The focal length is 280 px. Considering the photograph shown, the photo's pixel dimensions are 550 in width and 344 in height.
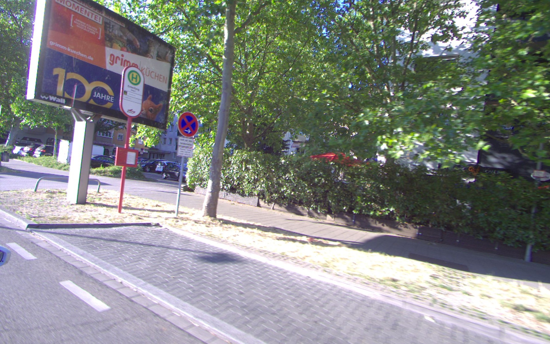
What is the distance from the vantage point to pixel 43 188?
10.8 m

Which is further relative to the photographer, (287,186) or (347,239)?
(287,186)

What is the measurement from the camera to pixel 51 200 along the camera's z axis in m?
7.80

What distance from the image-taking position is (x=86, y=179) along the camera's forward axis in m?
7.92

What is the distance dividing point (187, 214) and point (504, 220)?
897cm

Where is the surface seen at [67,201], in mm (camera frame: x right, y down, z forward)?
(-5931, 599, 8034)

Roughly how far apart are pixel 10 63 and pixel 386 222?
34.2 m

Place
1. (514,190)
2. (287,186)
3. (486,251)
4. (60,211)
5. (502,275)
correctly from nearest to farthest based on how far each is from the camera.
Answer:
1. (502,275)
2. (60,211)
3. (514,190)
4. (486,251)
5. (287,186)

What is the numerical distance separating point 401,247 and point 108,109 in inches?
362

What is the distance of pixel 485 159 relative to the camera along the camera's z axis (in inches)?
565

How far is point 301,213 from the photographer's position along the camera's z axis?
38.4 feet

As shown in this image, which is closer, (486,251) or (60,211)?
(60,211)

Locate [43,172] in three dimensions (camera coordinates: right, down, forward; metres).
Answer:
(-13.72, -0.40, 16.67)

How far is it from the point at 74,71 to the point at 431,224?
11.6 m

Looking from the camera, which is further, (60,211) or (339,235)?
(339,235)

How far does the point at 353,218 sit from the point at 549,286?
18.5ft

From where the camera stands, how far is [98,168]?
1968 centimetres

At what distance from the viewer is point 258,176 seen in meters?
12.2

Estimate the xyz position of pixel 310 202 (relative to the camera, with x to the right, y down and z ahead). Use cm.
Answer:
(143, 93, 1191)

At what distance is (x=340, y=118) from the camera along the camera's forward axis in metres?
6.84

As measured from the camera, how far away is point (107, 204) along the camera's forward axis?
836 cm

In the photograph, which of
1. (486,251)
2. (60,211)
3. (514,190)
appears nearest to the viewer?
(60,211)

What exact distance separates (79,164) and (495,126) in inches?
415
